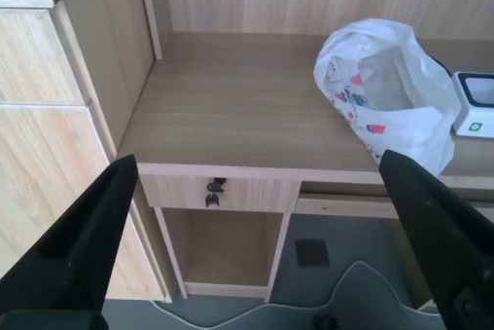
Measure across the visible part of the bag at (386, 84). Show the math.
Actual size ≈ 32.2 cm
Opposite edges: (342, 28), (448, 163)
Size in pixels = √((448 − 342)² + (163 − 28)²) = 172 px
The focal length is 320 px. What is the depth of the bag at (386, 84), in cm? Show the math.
Distance from the camera = focal length × actual size ÷ size in pixels = 320 × 32.2 ÷ 172 = 59.9 cm
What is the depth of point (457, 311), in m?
0.084
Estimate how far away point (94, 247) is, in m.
0.091
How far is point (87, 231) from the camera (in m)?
0.090
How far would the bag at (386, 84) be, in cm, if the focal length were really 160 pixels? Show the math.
Distance from the camera = focal length × actual size ÷ size in pixels = 160 × 32.2 ÷ 172 = 30.0 cm
